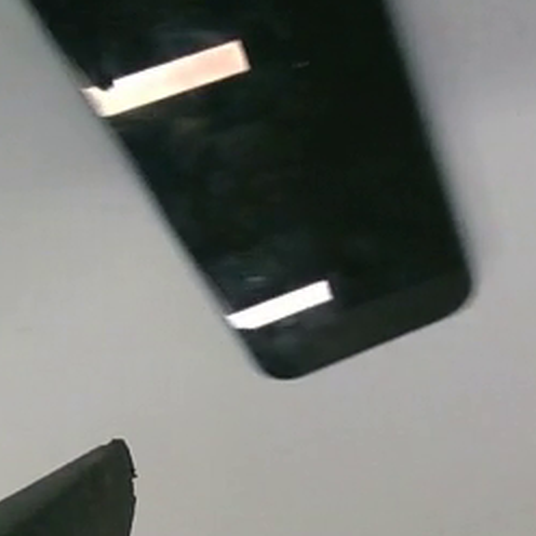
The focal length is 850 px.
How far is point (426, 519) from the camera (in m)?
0.33
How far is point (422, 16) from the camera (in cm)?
19.5
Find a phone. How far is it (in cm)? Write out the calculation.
Pixel: (238, 122)
Opposite edges: (121, 142), (394, 33)
Span in the image = sqrt((394 - 121)**2 + (142 - 33)**2) = 294 px
True span ~ 6.7 cm
Depth = focal length * true span / span in the image = 850 * 6.7 / 294 = 19.4 cm
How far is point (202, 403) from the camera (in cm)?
26.0
